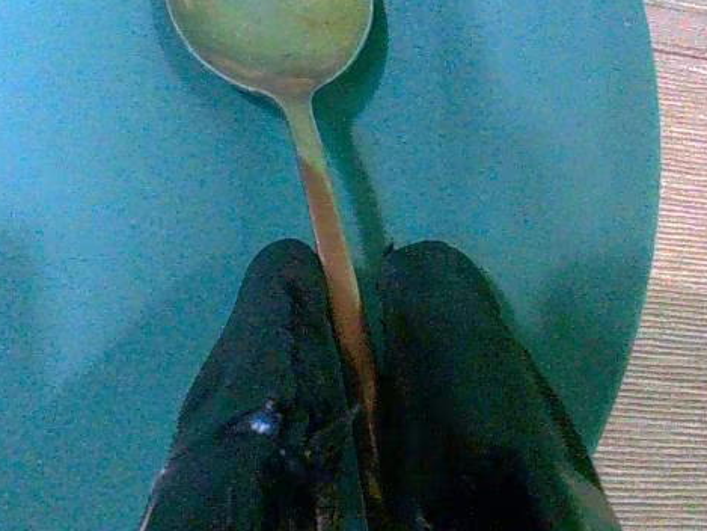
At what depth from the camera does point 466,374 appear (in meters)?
0.069

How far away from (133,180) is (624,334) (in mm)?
87

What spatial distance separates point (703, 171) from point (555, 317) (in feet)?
0.155

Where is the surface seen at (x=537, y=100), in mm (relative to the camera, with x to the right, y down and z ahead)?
(32, -29, 107)

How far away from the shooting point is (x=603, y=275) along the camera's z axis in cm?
10.5

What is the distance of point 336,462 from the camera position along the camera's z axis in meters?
0.068

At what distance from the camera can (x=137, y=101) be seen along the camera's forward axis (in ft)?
0.336

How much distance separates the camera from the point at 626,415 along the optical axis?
0.112 meters

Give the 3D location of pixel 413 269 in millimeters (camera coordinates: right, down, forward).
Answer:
(9, 0, 90)

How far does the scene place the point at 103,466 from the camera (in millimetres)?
95

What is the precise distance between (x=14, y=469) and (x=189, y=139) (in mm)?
59

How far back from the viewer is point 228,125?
10.4cm

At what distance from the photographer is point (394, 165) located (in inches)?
4.19

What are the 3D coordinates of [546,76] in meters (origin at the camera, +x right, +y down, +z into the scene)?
(0.034, -0.033, 0.107)

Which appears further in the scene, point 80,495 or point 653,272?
point 653,272

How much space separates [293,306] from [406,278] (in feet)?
0.059

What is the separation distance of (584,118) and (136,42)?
79 millimetres

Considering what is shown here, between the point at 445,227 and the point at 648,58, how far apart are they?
4.7 centimetres

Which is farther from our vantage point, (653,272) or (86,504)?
(653,272)

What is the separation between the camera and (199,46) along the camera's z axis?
0.099 m
